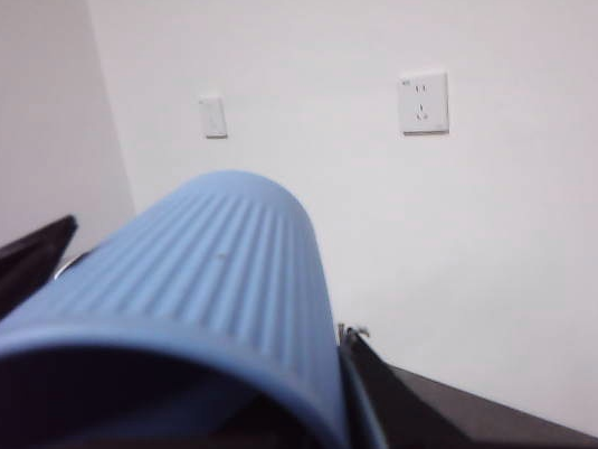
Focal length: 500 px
**Question:** Poking the blue cups so it moves toward the image's vertical centre line: right or left side?
**Answer:** Left

**Question:** If a robot cleared objects in order of distance from the camera, farthest first, would the socket be cleared before the blue cups?
**Answer:** Yes

**Question:** If one person said the blue cups is left of the socket and another said the socket is left of the blue cups, which claim would be wrong, the first claim or the second claim?
**Answer:** The second claim

**Question:** If the socket were moved to exactly where the blue cups is, would it look bigger in the photo?
**Answer:** Yes

**Question:** Moving sideways, through which edge could the socket leave the frame only after the longer trip: left or right?
**Answer:** Left

